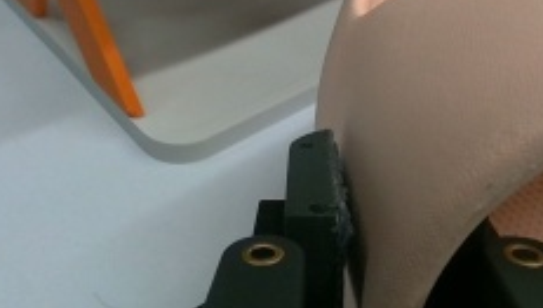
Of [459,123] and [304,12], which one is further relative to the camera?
[304,12]

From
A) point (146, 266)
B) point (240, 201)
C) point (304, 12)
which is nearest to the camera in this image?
point (146, 266)

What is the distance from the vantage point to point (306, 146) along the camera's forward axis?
0.097 m

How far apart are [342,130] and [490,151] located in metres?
0.038

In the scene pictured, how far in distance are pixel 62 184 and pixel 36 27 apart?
12.0 cm

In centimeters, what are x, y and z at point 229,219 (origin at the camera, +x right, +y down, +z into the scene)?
(-1.7, 2.7, 21.4)

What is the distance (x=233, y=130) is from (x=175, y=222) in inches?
2.08

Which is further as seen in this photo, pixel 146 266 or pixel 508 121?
pixel 146 266

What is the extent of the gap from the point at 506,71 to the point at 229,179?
17.2 centimetres

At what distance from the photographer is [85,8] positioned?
22.5cm

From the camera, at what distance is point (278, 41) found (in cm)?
29.5

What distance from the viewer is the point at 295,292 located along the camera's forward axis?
0.208ft

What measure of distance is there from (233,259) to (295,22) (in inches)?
10.20

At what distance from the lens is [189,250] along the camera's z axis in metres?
0.203

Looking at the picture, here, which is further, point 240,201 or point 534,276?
point 240,201

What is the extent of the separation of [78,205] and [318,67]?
14.1 centimetres

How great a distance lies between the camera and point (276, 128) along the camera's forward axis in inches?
10.04

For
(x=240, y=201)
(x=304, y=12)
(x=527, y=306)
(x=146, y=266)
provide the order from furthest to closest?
(x=304, y=12)
(x=240, y=201)
(x=146, y=266)
(x=527, y=306)

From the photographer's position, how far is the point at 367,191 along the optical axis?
3.25 inches

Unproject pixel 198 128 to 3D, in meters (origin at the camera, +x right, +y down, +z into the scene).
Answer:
(-0.033, -0.012, 0.238)

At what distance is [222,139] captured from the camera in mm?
239

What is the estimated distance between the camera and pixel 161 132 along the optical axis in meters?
0.234

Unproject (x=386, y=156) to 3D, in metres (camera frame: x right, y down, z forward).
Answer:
(0.018, 0.000, 0.079)
